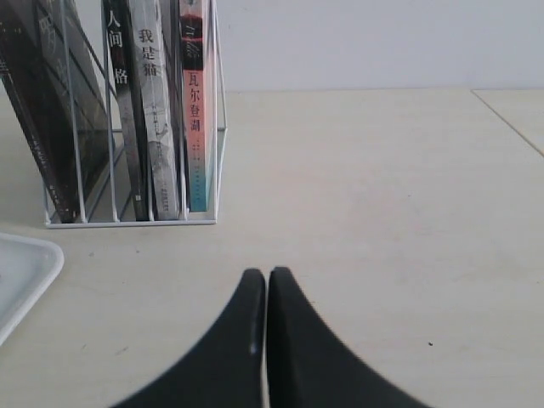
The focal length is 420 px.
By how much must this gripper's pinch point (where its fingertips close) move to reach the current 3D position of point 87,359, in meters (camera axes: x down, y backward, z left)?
(0.088, -0.172, 0.126)

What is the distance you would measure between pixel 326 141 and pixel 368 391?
19.38 inches

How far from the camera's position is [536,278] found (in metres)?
0.354

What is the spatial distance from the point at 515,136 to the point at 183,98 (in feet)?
1.458

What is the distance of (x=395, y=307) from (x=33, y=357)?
0.869 feet

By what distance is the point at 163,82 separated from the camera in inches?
13.03

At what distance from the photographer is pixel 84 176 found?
0.426m

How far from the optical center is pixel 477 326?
0.315 metres

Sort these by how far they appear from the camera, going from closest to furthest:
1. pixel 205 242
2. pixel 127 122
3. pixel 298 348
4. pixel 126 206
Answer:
pixel 298 348
pixel 127 122
pixel 205 242
pixel 126 206

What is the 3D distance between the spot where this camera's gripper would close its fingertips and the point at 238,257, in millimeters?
255

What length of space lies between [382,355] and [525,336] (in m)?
0.109

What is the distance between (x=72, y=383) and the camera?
10.90 inches

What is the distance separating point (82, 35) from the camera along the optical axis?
1.421 ft

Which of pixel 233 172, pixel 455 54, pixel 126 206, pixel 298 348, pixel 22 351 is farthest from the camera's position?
pixel 455 54

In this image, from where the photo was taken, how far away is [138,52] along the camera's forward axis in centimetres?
31.3

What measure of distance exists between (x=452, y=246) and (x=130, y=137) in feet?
0.994

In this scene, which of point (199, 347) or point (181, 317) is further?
point (181, 317)

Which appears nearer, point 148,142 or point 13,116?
point 148,142

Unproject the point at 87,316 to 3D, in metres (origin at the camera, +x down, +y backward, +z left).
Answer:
(0.099, -0.320, 0.139)

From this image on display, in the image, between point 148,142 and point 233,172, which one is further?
point 233,172

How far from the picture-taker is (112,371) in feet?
0.932

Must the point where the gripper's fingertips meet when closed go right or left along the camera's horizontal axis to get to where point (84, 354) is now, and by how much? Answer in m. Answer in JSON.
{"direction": "left", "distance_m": 0.129}

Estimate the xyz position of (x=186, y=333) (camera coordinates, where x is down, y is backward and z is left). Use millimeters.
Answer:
(108, -308, 61)

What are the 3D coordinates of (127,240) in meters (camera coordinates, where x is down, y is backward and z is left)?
(0.050, -0.390, 0.132)

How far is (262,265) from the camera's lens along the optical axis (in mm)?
364

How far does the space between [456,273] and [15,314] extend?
351mm

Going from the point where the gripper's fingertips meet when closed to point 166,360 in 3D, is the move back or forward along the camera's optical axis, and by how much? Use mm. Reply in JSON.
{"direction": "forward", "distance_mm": 170}
